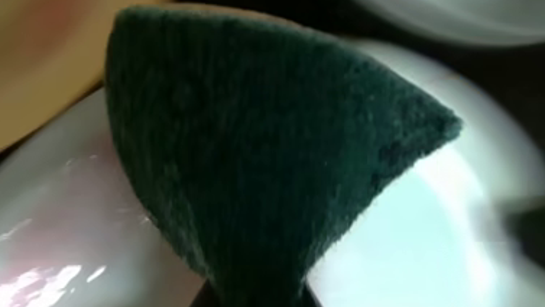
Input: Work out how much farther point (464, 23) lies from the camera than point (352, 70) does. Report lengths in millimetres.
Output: 66 mm
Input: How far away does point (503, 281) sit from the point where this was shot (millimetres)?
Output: 171 mm
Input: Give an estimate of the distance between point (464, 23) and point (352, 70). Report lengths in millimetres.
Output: 84 mm
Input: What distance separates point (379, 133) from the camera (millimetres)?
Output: 80 mm
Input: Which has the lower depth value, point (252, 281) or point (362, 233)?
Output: Point (252, 281)
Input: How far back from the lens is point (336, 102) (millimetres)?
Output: 78 mm
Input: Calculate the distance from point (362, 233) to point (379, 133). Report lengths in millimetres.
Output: 78 mm
